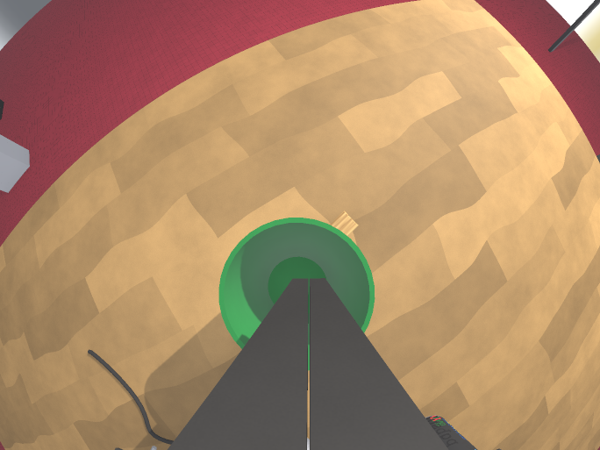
1. What depth does the camera see the cup at (285, 260) at? Tell me briefly.
Maybe 24.9cm.
2. Does the spot at (551, 199) appear closer to the camera than the block at (344, 224) in this picture? Write 1 for yes and 0 for no.
0
3. Given the spot at (474, 330) and the spot at (118, 106), return the one closer to the camera. Answer in a sentence.
Pretty sure it's the spot at (474, 330).
